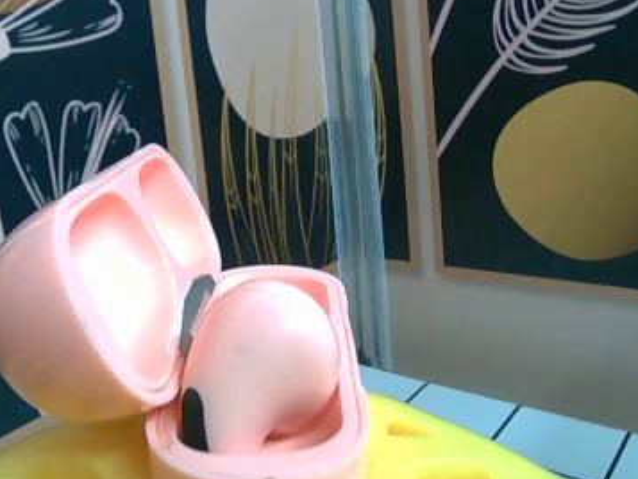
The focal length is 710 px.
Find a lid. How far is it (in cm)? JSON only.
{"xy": [54, 333], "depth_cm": 6.2}
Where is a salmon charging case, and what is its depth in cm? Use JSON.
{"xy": [118, 349], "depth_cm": 6.5}
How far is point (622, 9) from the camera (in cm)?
64.2
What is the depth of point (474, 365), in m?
0.812
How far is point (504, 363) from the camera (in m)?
0.786
